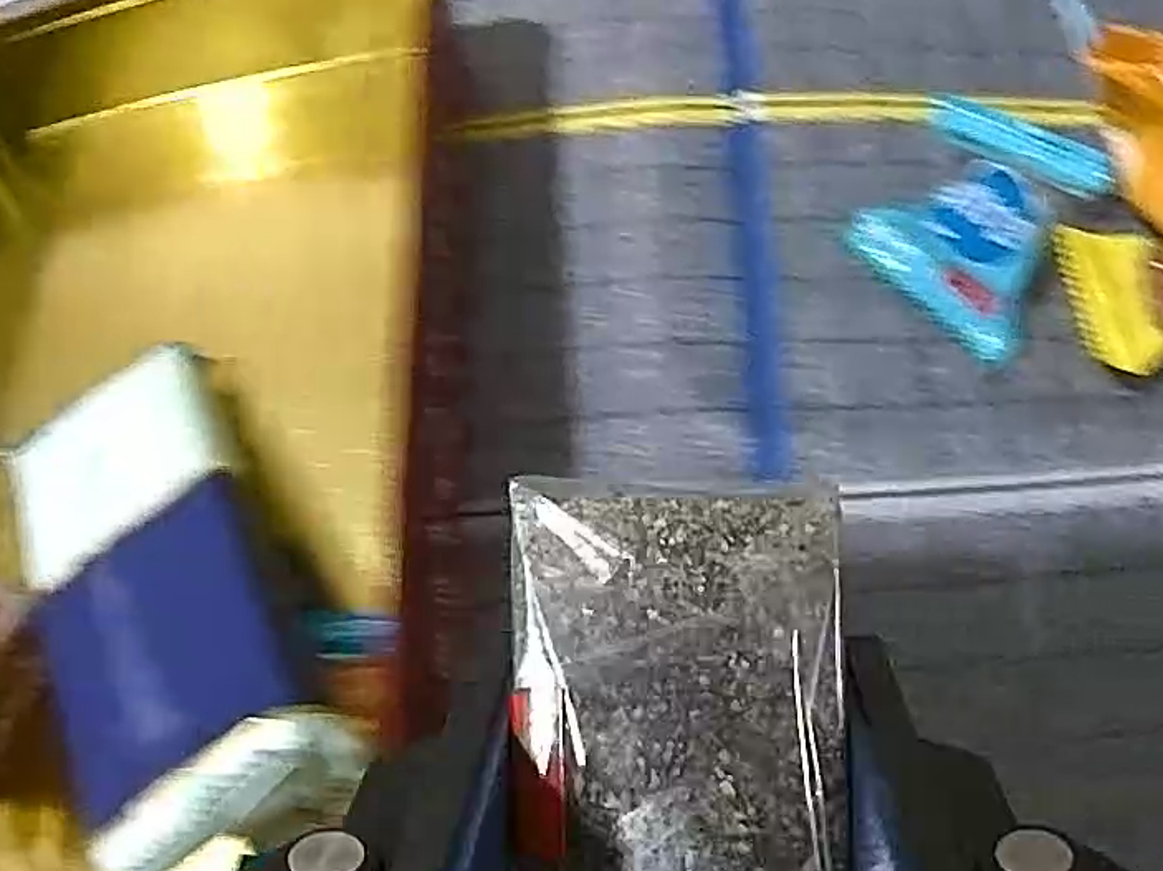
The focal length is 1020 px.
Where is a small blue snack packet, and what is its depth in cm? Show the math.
Position in the image: (966, 247)
Edges: (917, 303), (1023, 177)
Size in pixels = √((1023 - 917)² + (303 - 177)²) = 165 px
Real size ≈ 3.7 cm
Distance from the camera = focal length · real size / size in pixels = 1020 · 3.7 / 165 = 22.9 cm
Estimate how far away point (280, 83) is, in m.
0.266
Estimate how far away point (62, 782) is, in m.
0.188
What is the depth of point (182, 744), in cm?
15.3
